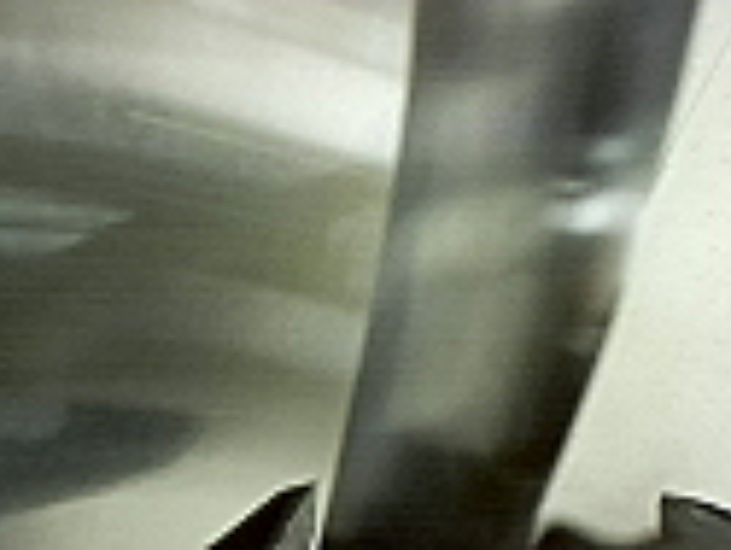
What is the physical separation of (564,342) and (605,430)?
0.690 m

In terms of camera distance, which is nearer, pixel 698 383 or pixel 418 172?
pixel 418 172

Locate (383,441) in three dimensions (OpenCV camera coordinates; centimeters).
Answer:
(0.4, 3.4, 10.7)

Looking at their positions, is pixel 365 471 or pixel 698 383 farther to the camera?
pixel 698 383

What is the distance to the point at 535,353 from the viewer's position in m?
0.105

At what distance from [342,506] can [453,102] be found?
0.085 metres

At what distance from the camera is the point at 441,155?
0.104 metres

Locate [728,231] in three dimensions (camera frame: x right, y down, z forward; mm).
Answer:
(473, -57, 651)

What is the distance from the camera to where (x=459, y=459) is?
10.5 centimetres

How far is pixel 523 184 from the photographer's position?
3.89 inches

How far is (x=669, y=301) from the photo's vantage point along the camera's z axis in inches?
26.31

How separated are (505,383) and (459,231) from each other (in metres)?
0.033

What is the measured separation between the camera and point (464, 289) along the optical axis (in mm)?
102

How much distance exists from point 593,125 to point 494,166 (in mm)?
20

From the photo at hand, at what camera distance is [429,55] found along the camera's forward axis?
106 millimetres

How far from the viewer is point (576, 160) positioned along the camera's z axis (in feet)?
0.321

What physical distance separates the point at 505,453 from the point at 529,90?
7.3 cm

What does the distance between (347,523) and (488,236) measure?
6.6cm

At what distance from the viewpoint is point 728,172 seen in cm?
64.3

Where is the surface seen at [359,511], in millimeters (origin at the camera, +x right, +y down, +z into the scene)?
(-1, 48, 108)

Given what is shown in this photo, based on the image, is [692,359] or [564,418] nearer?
[564,418]
